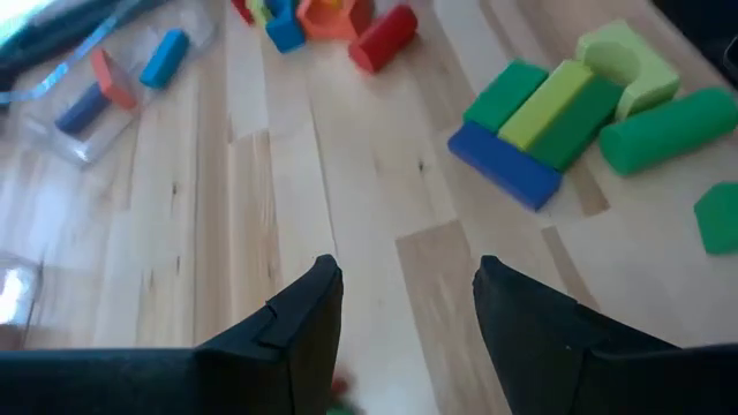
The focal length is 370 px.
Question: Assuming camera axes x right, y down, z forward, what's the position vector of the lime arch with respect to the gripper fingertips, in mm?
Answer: (153, -113, 126)

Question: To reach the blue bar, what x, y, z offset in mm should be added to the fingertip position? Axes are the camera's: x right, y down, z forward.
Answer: (76, -49, 131)

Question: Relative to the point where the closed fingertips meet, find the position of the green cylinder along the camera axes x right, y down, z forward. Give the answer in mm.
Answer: (157, -66, 98)

